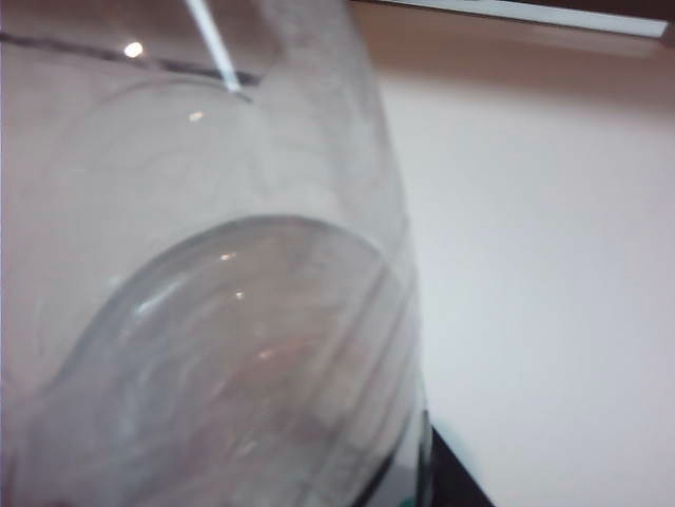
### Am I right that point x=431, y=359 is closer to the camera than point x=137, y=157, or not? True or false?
True.

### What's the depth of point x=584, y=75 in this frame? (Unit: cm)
38.0 centimetres.

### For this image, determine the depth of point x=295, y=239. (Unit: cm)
29.3 centimetres.

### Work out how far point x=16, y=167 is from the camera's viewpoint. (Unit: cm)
33.5 centimetres.

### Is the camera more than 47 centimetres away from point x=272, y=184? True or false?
False.

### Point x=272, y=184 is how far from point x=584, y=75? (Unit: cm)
26.2 centimetres.

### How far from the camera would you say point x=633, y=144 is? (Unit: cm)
33.4 centimetres.

